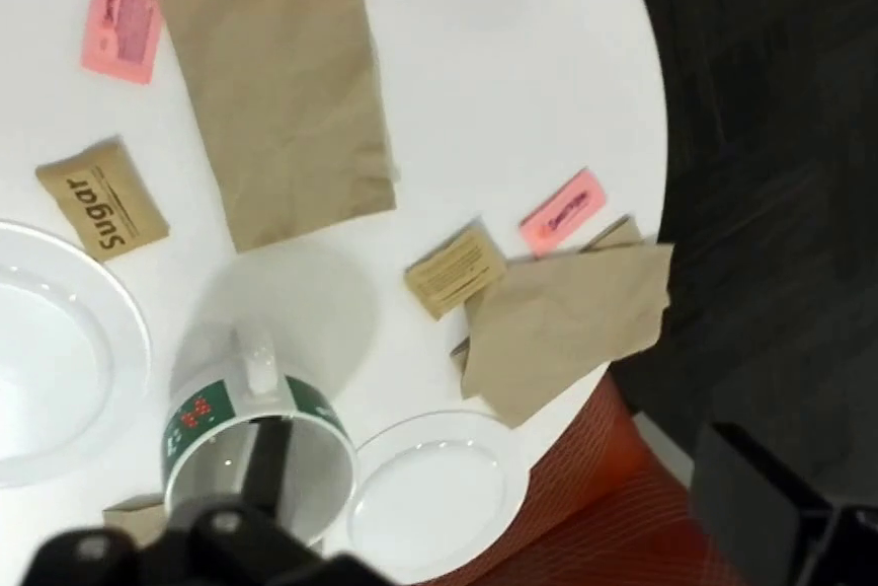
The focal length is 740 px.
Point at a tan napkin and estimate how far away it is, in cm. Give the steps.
Pixel: (276, 53)
Edge pixels: (199, 127), (376, 76)
Size in the image = sqrt((376 - 199)^2 + (127 - 76)^2) = 184 px
Physical size ≈ 10.4 cm
Depth = focal length * physical size / size in the image = 740 * 10.4 / 184 = 41.8 cm
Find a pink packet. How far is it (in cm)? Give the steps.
Pixel: (555, 220)
Edge pixels: (528, 244), (597, 183)
Size in the image = sqrt((597 - 528)^2 + (244 - 183)^2) = 92 px
Physical size ≈ 6.1 cm
Depth = focal length * physical size / size in the image = 740 * 6.1 / 92 = 49.1 cm
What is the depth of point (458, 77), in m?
0.440
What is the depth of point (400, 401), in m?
0.560
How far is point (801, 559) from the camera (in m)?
0.122
